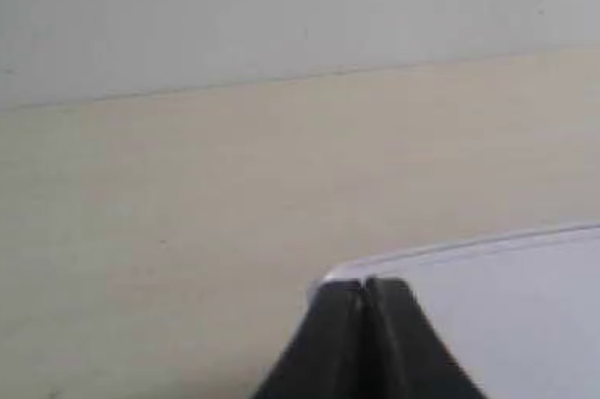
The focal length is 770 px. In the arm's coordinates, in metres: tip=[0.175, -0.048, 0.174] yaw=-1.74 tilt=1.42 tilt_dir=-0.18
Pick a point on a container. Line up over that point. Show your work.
Container: at (594, 344)
Spot straight below the gripper: below the image
Gap right in the image ≈ 0.105 m
Gap up in the image ≈ 0.145 m
Image right, in the arm's axes = (cos(yaw), sin(yaw)) = (cos(-1.74), sin(-1.74)) = (-0.168, -0.986)
Image up, in the arm's axes = (-sin(yaw), cos(yaw)) = (0.986, -0.168)
Move = gap right × image right + gap up × image up = 0.105 × (-0.168, -0.986) + 0.145 × (0.986, -0.168) = (0.125, -0.128) m
Target = tip + move = (0.175, -0.048) + (0.125, -0.128) = (0.300, -0.176) m
Length of the move = √(0.125² + (-0.128)²) = 0.179 m
Already lined up (within 0.02 m)? 0.179 ≥ 0.02, so no
